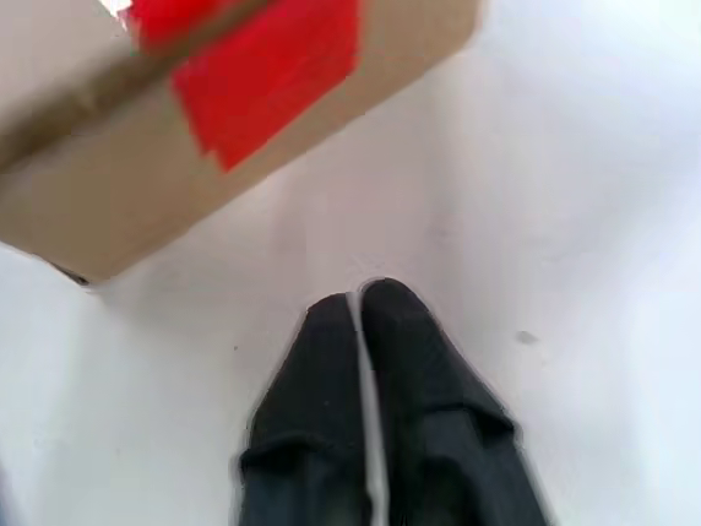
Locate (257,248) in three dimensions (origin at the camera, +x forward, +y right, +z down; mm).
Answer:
(134, -26, -4)

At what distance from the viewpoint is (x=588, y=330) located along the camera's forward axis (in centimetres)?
11.7

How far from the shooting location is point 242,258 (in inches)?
5.24

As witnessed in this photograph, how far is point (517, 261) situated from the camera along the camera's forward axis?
125 millimetres

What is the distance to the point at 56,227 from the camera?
0.324 ft

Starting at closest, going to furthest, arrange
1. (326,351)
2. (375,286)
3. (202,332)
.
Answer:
(326,351)
(375,286)
(202,332)

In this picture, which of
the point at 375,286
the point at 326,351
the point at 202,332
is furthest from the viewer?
the point at 202,332

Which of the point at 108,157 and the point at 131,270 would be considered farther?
the point at 131,270

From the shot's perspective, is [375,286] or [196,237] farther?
[196,237]

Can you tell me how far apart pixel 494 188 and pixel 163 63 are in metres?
0.088

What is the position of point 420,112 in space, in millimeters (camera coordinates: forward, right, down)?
(146, 21, -45)

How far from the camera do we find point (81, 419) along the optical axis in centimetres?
12.0

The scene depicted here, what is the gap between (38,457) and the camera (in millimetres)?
117

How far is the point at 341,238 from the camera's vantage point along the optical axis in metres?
0.132

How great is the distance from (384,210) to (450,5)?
0.057 meters

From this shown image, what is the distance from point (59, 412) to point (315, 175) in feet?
0.304

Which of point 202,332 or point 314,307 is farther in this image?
point 202,332

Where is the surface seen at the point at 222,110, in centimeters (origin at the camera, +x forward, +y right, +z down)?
(10.9, -2.9, -3.4)

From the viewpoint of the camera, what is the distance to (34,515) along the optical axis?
0.366 feet

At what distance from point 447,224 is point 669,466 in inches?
2.88

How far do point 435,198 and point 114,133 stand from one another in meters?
0.081

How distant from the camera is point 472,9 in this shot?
0.139 m

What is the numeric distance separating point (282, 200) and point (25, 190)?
6.6 centimetres
